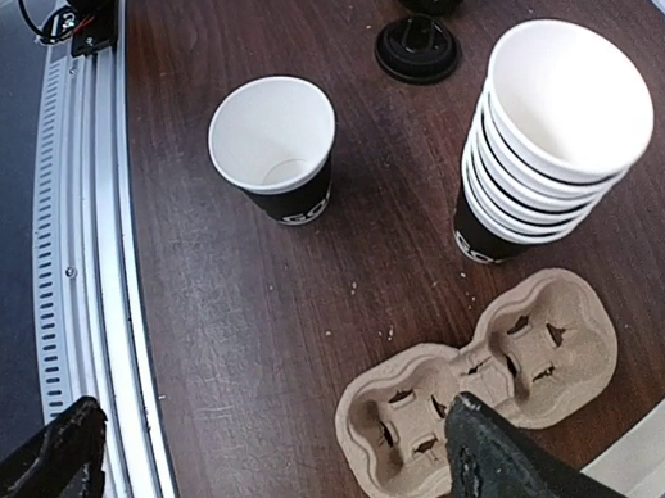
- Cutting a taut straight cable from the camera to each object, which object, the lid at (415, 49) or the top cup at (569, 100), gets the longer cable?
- the lid
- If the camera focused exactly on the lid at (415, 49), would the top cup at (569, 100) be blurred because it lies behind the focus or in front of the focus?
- in front of the focus
